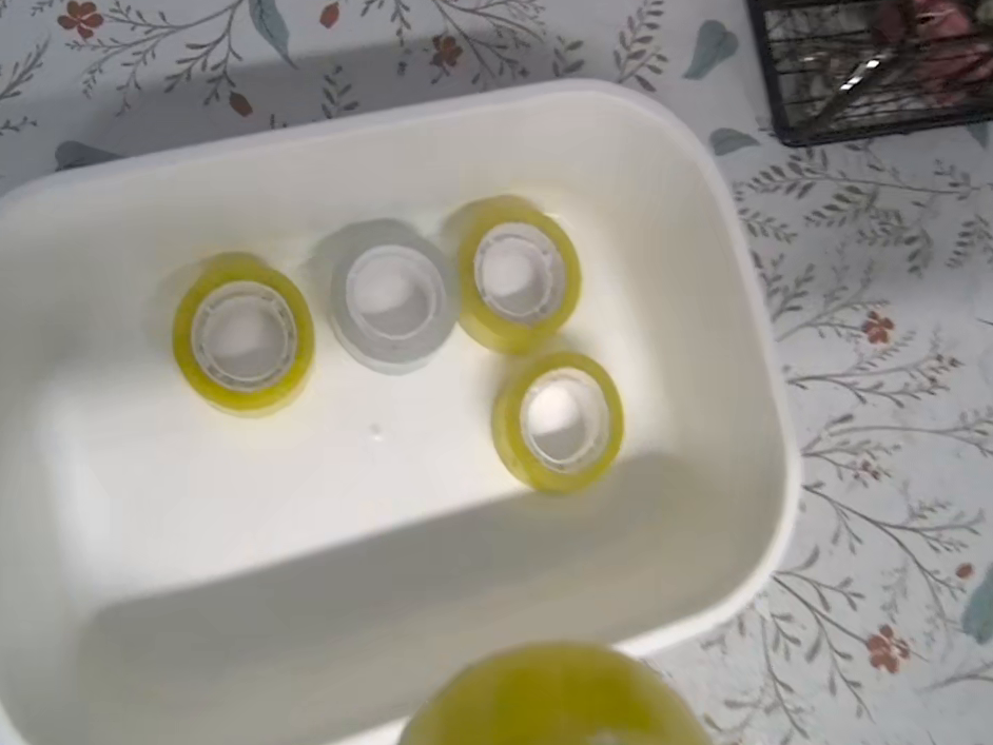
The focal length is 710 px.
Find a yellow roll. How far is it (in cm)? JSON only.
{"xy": [239, 324], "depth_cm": 25.1}
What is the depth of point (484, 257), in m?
0.263
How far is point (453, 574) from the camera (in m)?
0.263
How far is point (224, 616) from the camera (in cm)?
24.9
